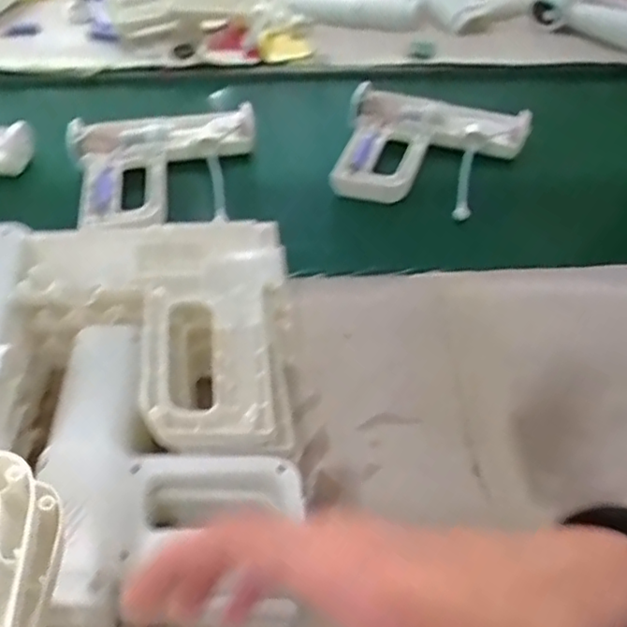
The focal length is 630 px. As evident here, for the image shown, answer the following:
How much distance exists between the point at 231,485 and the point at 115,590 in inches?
3.79

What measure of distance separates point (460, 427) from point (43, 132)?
72.4cm

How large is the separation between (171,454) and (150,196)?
0.355 m

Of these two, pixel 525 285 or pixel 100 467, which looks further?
pixel 525 285

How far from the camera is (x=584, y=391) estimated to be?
1.782 ft

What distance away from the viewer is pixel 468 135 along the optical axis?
0.759 meters

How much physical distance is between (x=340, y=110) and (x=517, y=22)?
28.0 cm

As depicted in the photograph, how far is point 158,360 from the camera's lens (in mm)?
451

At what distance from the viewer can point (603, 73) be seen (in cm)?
92.7

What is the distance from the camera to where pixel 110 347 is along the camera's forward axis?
479 millimetres

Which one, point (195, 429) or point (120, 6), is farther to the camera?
point (120, 6)

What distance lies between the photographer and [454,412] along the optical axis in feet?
1.774

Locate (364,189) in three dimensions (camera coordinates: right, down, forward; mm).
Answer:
(58, -141, 713)

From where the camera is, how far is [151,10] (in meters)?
0.920

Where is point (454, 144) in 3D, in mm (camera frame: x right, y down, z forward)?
(174, -209, 776)

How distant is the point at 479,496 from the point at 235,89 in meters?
0.657

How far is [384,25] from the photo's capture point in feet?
3.029

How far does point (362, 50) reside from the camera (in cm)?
92.4

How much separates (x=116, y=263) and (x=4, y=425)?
0.145 m

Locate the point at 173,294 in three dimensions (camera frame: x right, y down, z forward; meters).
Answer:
(-0.107, -0.015, 0.479)

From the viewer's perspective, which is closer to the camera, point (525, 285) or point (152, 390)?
point (152, 390)

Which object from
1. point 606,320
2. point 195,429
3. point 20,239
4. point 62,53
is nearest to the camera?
point 195,429

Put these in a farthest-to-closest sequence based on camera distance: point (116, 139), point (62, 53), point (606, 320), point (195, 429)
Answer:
point (62, 53)
point (116, 139)
point (606, 320)
point (195, 429)
